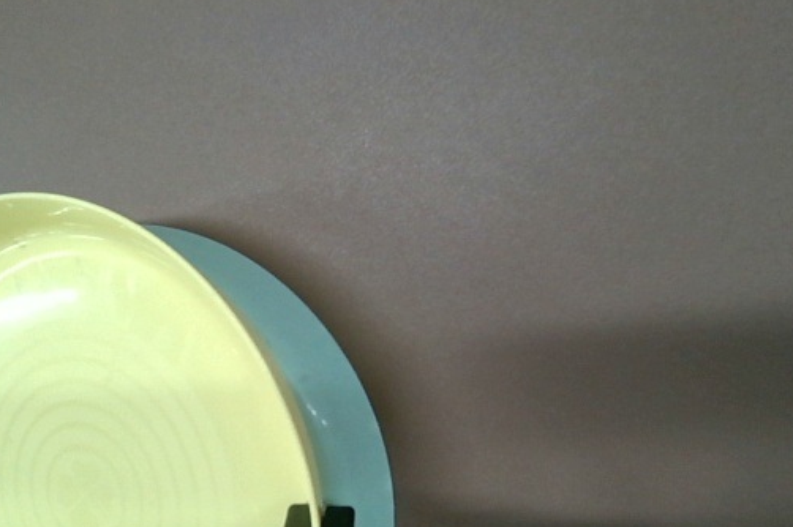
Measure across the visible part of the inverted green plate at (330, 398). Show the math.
Real span ≈ 10.6 cm
Edge pixels: (214, 240), (394, 524)
Span in pixels = √((394 - 214)² + (524 - 240)²) = 336 px
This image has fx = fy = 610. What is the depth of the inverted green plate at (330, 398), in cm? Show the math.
Depth = focal length · real span / span in pixels = 610 · 10.6 / 336 = 19.2 cm
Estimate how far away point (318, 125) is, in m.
0.187
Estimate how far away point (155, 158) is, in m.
0.208
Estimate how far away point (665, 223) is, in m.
0.158
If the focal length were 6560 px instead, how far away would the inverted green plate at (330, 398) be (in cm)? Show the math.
Depth = focal length · real span / span in pixels = 6560 · 10.6 / 336 = 207.0 cm
